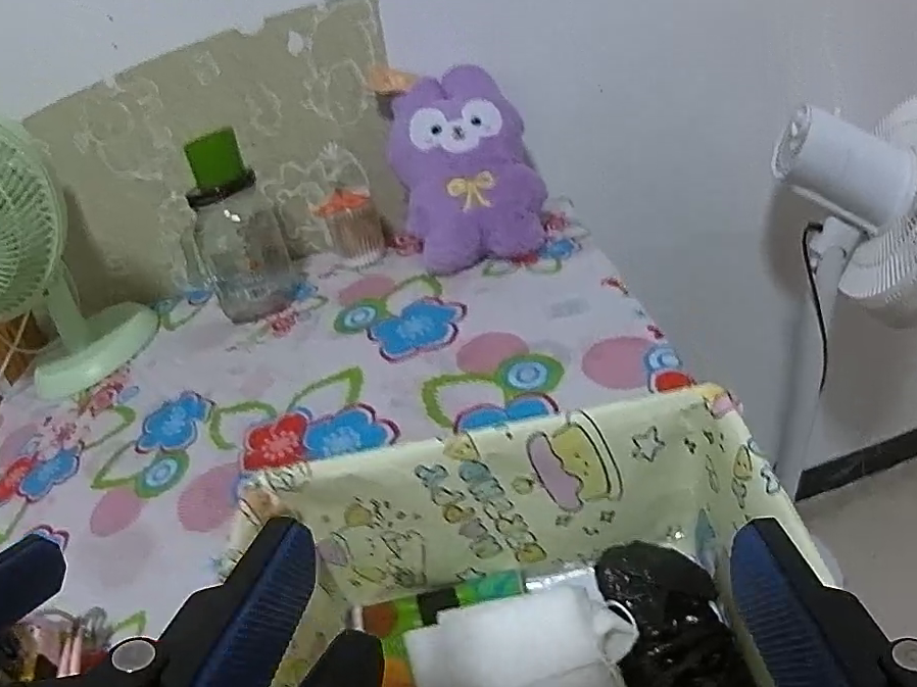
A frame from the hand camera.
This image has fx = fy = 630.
[request] To place the white fan at [914, 192] at the yellow printed fabric bin at [670, 469], which direction across the image would it travel, left or right?
[reply] left
[request] Determine whether the green desk fan at [1, 256] must move left or right to become horizontally centred in the image.
[reply] right
[request] State whether the purple plush lies to the right or left of the yellow printed fabric bin at [670, 469] as seen in the image.
[reply] left
[request] With the gripper camera view in mind, would the purple plush be wider than 50 mm? (yes/no)
[reply] yes
[request] To get to the yellow printed fabric bin at [670, 469], which way along the depth axis does the green desk fan at [1, 256] move, closer to the camera or farther from it?
[reply] closer
